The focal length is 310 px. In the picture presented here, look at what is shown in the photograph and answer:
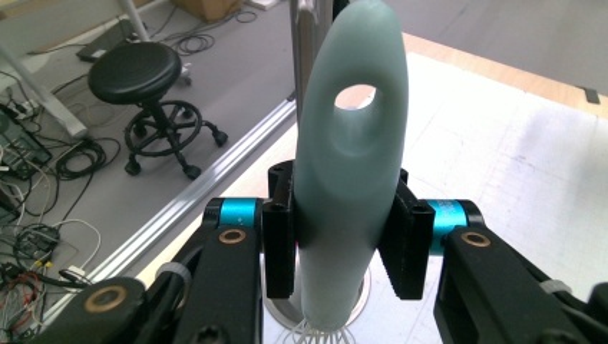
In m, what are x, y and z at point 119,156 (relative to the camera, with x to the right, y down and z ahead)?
(-0.823, -0.063, 1.390)

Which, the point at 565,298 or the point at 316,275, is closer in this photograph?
the point at 565,298

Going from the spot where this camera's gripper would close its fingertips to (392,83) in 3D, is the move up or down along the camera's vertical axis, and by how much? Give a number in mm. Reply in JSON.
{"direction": "up", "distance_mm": 26}

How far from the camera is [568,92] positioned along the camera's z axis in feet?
2.12

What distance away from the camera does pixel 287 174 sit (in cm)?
11.6

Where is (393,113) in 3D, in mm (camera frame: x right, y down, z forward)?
(21, -13, 73)

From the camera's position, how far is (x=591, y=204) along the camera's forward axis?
1.545 feet

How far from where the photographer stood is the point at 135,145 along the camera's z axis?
1.36 meters

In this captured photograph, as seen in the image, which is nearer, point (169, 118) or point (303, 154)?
point (303, 154)

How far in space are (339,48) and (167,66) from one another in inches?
45.04

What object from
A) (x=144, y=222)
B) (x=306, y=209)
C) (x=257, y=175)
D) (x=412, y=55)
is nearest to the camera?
(x=306, y=209)

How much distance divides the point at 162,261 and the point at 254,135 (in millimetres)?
1035

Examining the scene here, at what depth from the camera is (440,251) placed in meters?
0.08

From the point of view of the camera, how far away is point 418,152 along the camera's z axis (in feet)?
1.78

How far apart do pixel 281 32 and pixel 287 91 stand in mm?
589

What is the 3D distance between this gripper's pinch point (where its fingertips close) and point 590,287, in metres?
0.48

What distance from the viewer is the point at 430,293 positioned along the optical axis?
0.40m

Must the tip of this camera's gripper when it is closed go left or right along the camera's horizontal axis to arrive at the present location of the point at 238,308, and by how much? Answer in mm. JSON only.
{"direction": "left", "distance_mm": 21}

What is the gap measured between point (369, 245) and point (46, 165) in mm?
1713

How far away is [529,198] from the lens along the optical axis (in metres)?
0.48

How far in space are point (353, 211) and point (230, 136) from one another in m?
1.41

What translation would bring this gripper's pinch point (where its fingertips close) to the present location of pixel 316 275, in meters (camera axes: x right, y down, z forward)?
(-0.005, 0.034, 0.006)

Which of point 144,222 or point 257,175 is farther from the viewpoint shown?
point 144,222

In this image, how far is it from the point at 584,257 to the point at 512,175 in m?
0.14

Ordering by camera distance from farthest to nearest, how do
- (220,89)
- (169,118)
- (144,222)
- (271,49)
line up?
(271,49) → (220,89) → (169,118) → (144,222)

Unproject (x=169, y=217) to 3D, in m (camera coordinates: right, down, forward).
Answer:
(-0.514, 0.179, 1.199)

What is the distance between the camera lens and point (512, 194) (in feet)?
1.59
